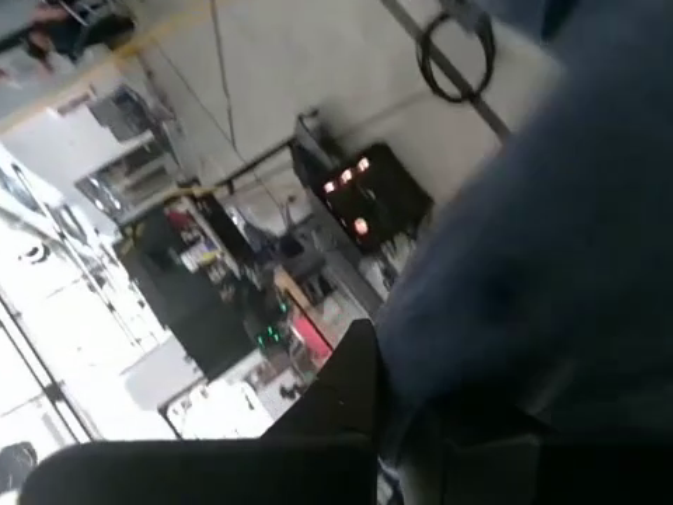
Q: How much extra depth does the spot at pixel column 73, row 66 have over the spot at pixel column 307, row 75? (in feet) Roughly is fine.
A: about 6 feet
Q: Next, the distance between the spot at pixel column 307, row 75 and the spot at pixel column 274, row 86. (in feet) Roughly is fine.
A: about 2 feet
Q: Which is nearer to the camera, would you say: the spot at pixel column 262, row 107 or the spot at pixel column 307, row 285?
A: the spot at pixel column 307, row 285
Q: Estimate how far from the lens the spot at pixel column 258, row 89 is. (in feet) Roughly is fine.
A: about 11 feet
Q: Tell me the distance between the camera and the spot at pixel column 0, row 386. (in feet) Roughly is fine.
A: about 10 feet
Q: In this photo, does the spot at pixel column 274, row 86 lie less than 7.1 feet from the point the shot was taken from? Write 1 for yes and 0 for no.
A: 0
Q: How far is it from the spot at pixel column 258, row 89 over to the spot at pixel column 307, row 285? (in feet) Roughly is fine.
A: about 5 feet
